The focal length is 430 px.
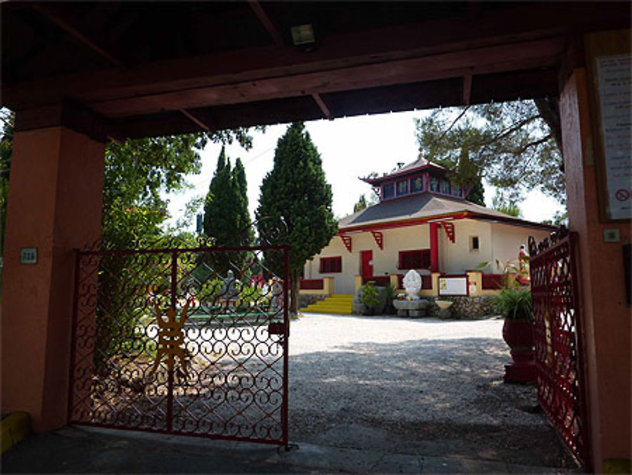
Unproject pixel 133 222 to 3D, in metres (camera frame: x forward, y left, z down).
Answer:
(5.56, 2.39, -0.19)

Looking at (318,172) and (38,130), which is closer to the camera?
(38,130)

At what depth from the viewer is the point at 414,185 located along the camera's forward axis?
72.4 ft

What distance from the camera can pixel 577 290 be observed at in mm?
2889

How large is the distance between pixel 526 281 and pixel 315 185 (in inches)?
349

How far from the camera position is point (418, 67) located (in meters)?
3.31

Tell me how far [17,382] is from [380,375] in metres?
4.60

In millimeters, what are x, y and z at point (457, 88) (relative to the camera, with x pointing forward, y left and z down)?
(3857, -1285, -1351)

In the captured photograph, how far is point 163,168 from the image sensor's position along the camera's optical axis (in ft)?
21.3

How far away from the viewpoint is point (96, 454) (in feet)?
10.5

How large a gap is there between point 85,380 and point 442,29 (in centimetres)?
430

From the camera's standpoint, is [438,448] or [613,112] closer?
[613,112]

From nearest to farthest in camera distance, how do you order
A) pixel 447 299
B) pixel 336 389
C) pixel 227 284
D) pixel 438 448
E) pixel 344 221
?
1. pixel 438 448
2. pixel 227 284
3. pixel 336 389
4. pixel 447 299
5. pixel 344 221

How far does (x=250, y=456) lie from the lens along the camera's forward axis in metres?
3.13

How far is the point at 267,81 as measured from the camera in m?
3.55

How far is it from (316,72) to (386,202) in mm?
20045

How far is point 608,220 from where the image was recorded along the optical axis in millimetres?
2660

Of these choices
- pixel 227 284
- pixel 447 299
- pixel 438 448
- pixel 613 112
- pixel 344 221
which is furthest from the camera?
pixel 344 221

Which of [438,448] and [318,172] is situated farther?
[318,172]

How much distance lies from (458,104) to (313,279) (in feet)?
63.2

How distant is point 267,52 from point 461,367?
5.69 m

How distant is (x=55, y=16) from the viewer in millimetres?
2934

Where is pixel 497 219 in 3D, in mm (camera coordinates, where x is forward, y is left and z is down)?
(17453, -7448, -725)
